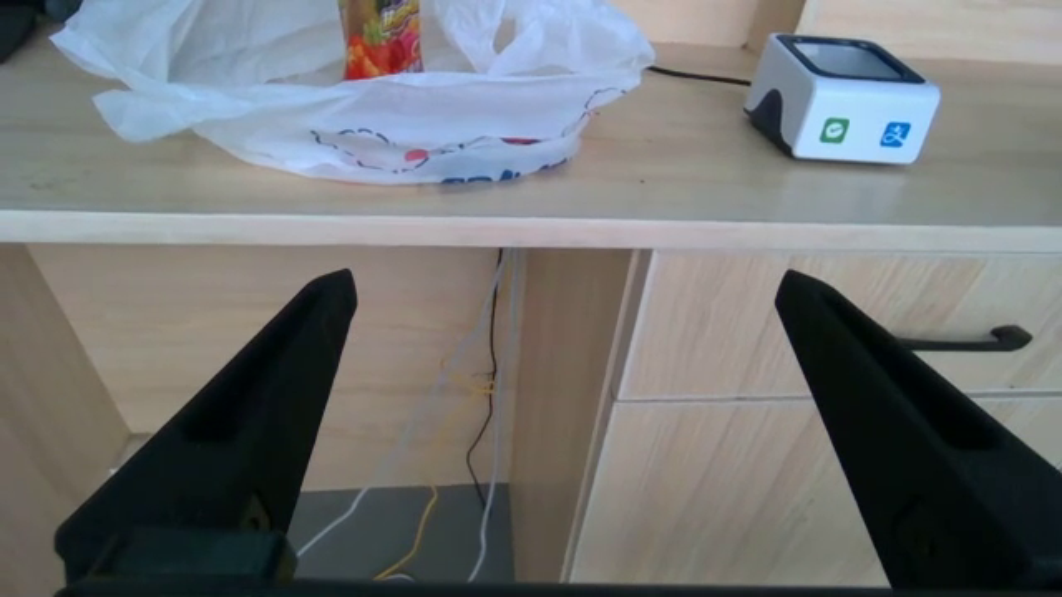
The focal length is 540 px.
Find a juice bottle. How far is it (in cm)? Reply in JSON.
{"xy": [385, 25], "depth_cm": 36.4}
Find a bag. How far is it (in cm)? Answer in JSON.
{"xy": [226, 65], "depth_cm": 35.1}
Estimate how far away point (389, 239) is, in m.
0.305
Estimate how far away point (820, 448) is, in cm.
46.1
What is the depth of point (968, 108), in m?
0.481
